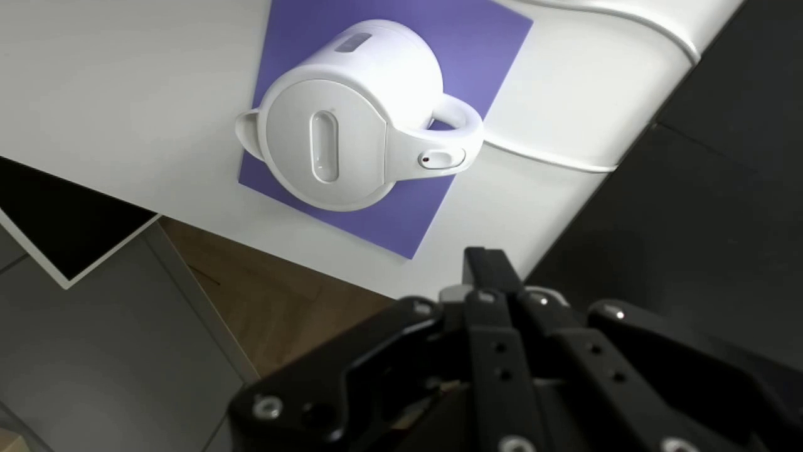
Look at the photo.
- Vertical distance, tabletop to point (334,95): 175 mm
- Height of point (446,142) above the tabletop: 162 mm
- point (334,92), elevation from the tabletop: 175 mm
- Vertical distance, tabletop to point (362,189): 175 mm
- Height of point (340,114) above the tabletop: 176 mm
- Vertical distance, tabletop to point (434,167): 168 mm
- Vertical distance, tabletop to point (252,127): 169 mm
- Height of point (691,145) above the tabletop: 0 mm
